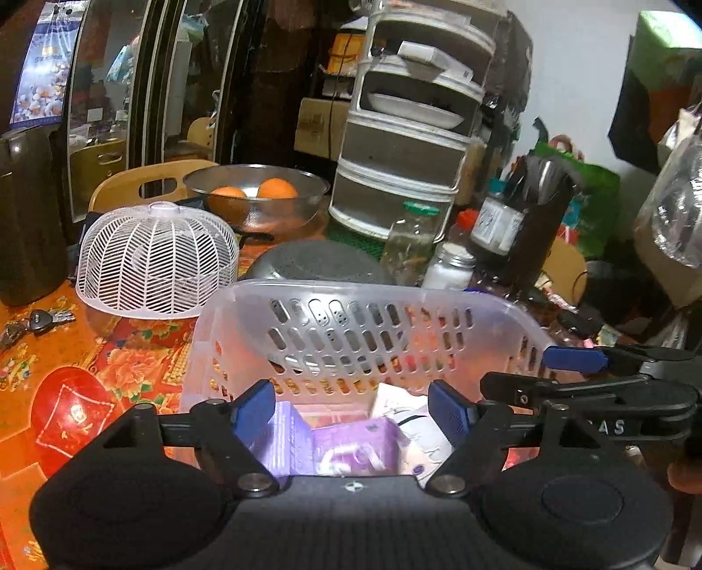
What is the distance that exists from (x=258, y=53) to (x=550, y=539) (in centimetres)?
129.0

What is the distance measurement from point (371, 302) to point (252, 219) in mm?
378

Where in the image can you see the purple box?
(351, 447)

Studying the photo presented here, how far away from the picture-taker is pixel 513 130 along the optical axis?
945 millimetres

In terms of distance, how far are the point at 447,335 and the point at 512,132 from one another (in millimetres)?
1037

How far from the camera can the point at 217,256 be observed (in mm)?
345

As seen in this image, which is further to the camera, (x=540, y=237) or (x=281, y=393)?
(x=540, y=237)

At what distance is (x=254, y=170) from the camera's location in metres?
0.72

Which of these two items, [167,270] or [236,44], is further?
[236,44]

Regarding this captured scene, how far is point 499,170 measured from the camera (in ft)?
3.24

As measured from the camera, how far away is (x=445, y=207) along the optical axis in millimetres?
541

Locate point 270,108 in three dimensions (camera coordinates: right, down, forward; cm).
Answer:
(-30.3, -76.4, 104.1)

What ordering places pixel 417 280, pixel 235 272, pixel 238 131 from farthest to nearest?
pixel 238 131, pixel 417 280, pixel 235 272

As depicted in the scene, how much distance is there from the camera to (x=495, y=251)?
44.0 centimetres

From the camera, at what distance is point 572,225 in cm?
80.9

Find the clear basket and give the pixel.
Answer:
(351, 303)

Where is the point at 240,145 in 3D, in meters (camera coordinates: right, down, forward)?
(-0.408, -0.607, 1.045)

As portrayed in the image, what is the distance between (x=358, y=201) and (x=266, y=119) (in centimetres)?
79.2

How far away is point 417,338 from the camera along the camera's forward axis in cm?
30.1
